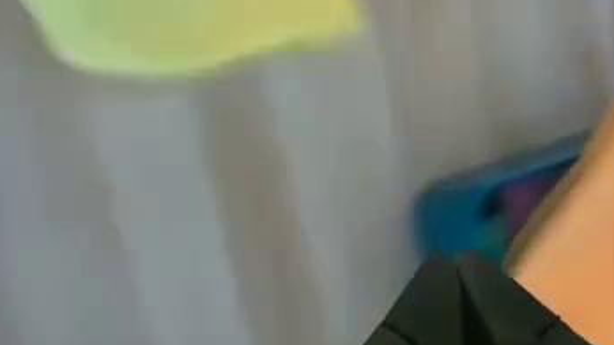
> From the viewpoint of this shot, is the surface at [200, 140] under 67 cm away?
yes
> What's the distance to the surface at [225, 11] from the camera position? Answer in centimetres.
around 28.4 cm
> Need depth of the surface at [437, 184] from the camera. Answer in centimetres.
around 33.6 cm
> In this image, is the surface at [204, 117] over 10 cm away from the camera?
yes
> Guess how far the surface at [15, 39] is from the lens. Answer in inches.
around 10.1 in
